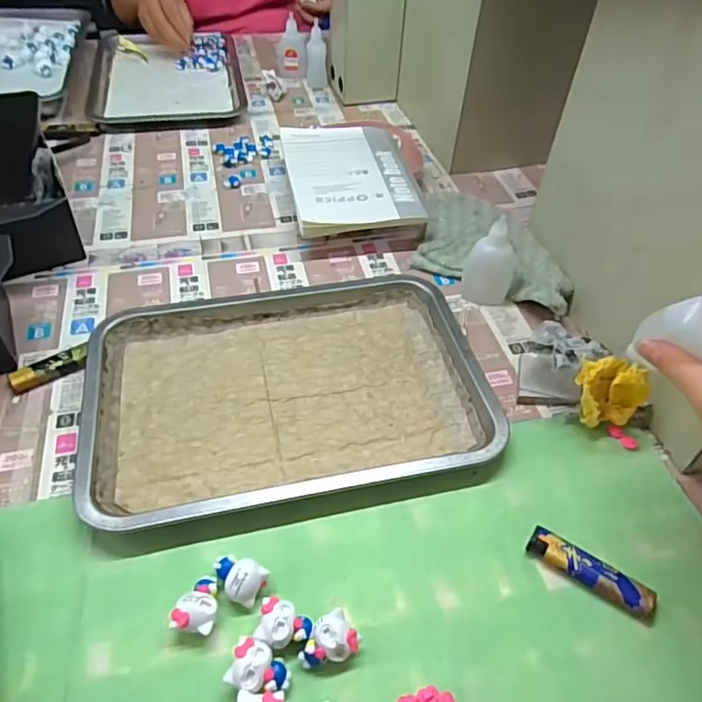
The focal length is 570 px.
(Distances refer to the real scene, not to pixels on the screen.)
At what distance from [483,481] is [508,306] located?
0.666 ft

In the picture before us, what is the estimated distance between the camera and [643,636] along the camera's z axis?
34.8 centimetres

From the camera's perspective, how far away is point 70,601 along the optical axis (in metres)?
0.352

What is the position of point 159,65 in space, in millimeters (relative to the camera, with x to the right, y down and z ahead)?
(-311, -464, 921)

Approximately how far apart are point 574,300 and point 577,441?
0.157 metres

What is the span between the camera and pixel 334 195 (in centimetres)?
60.8

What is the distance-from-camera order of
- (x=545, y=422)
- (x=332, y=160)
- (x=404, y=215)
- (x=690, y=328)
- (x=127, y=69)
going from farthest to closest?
1. (x=127, y=69)
2. (x=332, y=160)
3. (x=404, y=215)
4. (x=545, y=422)
5. (x=690, y=328)

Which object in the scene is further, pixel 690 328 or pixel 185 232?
pixel 185 232

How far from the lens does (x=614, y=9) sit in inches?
17.03

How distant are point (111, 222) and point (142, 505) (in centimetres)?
36.4

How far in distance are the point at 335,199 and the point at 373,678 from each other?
447 mm

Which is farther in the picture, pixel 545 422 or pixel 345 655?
pixel 545 422

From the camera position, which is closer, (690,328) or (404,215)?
(690,328)

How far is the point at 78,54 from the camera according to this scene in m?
0.917

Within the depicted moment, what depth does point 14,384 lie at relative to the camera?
0.454m

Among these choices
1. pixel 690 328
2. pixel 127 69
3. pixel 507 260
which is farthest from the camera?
pixel 127 69

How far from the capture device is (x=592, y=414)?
0.430 meters

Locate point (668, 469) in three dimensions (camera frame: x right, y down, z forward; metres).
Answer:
(0.244, 0.091, 0.435)

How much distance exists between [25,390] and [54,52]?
69.9cm

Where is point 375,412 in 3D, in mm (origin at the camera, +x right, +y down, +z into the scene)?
(20, 50, 458)

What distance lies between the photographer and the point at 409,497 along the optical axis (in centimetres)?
40.6

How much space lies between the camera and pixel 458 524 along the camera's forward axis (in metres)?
0.393

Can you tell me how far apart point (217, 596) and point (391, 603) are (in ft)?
0.354
